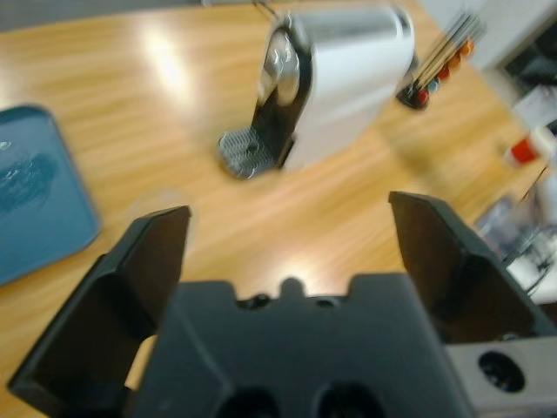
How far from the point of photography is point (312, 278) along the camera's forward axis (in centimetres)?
41.9

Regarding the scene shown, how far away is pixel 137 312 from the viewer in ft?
0.270

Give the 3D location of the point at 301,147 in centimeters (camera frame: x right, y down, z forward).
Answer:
(2.7, -12.4, 40.8)

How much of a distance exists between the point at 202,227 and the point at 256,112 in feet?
0.662

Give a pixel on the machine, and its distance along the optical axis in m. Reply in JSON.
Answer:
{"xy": [348, 73], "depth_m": 0.317}

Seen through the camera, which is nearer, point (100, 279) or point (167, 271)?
point (100, 279)

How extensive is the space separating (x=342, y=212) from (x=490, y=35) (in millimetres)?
2227

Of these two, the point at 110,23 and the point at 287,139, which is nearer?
the point at 287,139

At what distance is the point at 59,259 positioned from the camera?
0.318 meters

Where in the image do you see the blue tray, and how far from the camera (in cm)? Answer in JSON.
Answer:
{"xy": [35, 200], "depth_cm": 33.2}

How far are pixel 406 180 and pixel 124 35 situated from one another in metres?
0.618

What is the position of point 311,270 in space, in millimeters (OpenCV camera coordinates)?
(44, 73, 423)

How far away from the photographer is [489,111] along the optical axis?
2.545 feet

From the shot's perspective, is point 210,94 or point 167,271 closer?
point 167,271

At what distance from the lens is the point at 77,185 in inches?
13.96

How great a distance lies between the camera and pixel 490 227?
583mm

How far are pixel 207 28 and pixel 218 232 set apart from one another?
440 millimetres

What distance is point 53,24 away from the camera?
0.423m

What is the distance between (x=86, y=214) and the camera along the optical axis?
346mm
